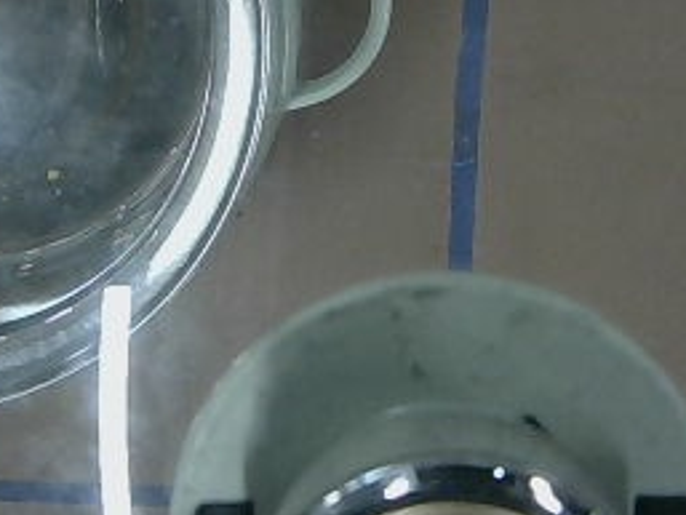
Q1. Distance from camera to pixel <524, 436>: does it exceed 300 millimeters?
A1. nope

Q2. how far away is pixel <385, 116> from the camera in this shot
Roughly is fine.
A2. 502 millimeters

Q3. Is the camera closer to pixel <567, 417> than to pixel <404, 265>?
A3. yep

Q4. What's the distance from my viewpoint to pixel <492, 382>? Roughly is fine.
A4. 153 millimeters

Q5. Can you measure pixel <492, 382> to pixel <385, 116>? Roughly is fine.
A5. 356 millimeters

